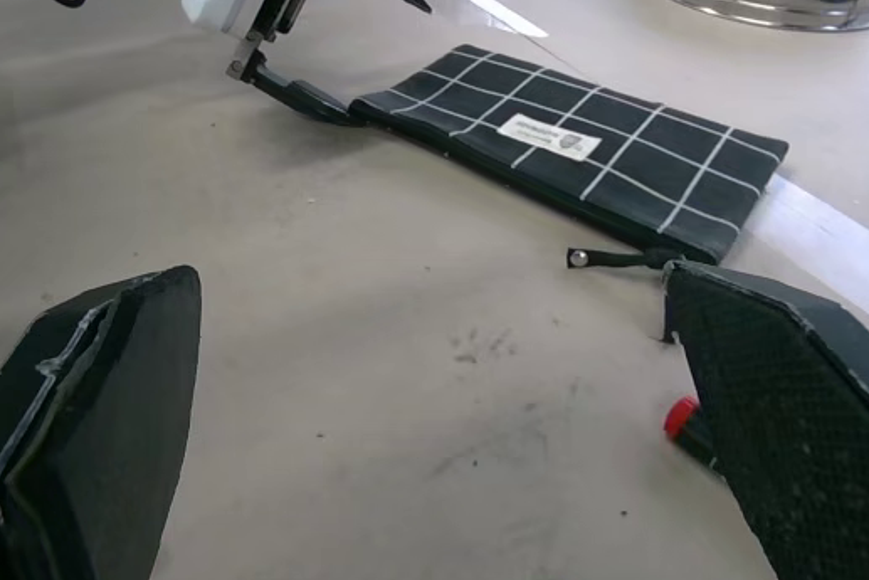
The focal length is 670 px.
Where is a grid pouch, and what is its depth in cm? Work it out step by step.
Location: (668, 180)
Opposite edges: (354, 103), (742, 224)
Apparent size = sqrt((742 - 354)^2 + (224 - 103)^2) = 406 px
Physical size ≈ 20.1 cm
Depth = focal length * physical size / apparent size = 670 * 20.1 / 406 = 33.2 cm
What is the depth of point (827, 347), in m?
0.068
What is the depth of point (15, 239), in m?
0.307
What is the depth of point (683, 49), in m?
0.463
